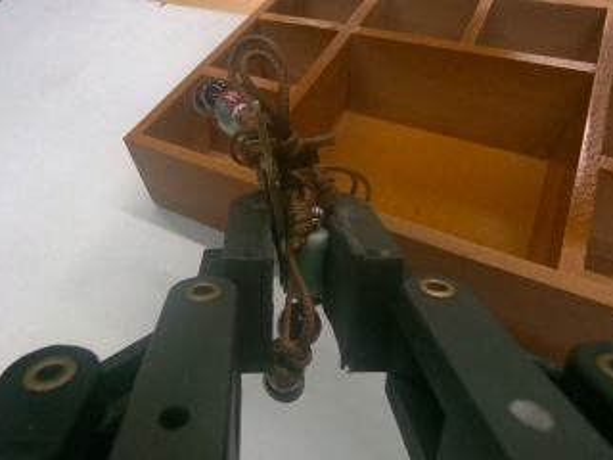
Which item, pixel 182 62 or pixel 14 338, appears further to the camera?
pixel 182 62

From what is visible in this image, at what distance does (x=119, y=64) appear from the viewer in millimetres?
335

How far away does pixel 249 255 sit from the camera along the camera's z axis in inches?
3.09

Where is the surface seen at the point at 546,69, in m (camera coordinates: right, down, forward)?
(0.116, -0.078, 0.213)

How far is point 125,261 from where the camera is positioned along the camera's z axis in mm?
214

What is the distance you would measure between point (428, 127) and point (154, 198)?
0.168 metres

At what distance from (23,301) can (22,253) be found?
0.033 m

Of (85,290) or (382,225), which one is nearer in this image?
(382,225)

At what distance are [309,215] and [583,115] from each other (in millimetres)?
165

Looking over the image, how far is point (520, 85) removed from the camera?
22.3 centimetres

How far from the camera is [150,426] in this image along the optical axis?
1.81 inches

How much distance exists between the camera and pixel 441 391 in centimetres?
6.0

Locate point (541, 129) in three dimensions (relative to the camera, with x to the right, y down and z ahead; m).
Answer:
(0.124, -0.054, 0.234)

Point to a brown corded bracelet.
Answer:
[282, 192]

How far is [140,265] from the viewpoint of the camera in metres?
0.213

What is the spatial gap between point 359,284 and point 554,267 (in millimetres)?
101

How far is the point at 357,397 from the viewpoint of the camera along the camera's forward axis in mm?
171

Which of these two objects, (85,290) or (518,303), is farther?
(85,290)
